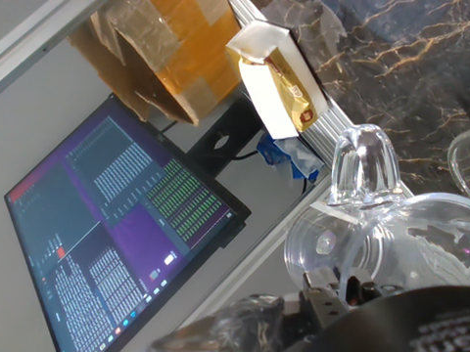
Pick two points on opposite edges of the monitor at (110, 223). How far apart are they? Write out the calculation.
Physical size ≈ 31.9 cm
Edges: (38, 296), (183, 152)
Apparent size = √((183 − 38)² + (296 − 152)²) = 204 px
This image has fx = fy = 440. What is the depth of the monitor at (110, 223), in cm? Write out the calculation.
Depth = focal length × physical size / apparent size = 440 × 31.9 / 204 = 68.8 cm
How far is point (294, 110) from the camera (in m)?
0.541
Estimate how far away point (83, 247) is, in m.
0.714
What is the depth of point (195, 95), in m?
0.616
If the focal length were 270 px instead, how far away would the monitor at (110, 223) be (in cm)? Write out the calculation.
Depth = focal length × physical size / apparent size = 270 × 31.9 / 204 = 42.2 cm
